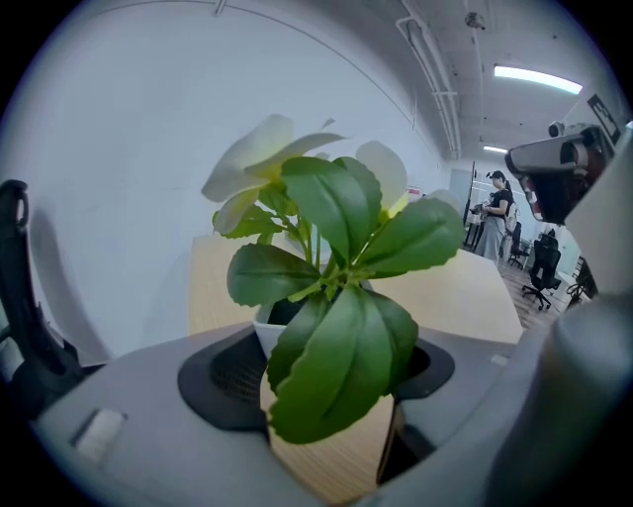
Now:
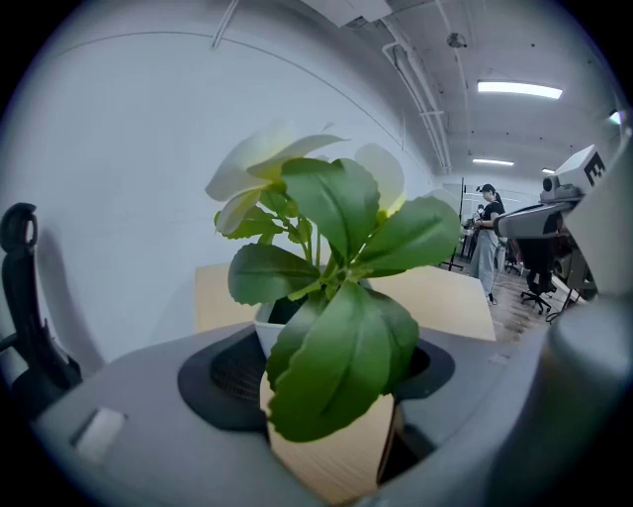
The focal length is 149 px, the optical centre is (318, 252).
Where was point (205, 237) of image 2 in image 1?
[204, 205]
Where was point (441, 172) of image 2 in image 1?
[450, 157]
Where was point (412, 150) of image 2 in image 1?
[423, 130]
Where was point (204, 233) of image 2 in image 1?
[203, 200]
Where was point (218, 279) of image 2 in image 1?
[216, 247]
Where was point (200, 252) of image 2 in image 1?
[198, 221]
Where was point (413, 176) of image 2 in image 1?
[421, 159]
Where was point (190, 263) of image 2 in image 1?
[188, 234]
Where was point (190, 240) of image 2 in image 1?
[188, 208]
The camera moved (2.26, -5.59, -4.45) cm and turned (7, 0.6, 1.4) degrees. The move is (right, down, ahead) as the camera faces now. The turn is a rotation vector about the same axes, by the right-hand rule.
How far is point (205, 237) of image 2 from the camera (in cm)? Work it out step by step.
Same point in image 1: (204, 205)
Lens distortion: too large to triangulate
Depth ≈ 61.9 cm
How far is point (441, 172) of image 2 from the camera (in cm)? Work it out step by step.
Same point in image 1: (450, 157)
Lens distortion: too large to triangulate
Depth ≈ 395.7 cm
